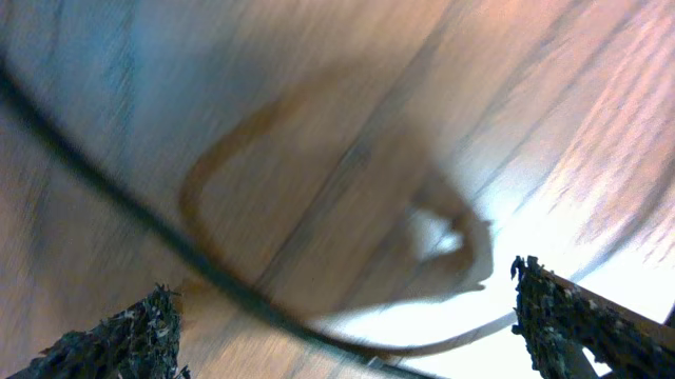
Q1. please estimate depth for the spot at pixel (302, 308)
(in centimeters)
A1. That's 10.7 centimeters.

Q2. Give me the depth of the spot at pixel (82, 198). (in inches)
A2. 3.7 inches.

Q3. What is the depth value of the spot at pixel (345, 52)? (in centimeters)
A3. It's 9.4 centimeters away.

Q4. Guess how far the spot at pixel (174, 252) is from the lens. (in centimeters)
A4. 10.0 centimeters.

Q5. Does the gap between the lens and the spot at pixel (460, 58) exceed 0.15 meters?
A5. No.

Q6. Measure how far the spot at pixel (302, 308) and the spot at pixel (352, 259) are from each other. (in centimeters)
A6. Approximately 2.2 centimeters.

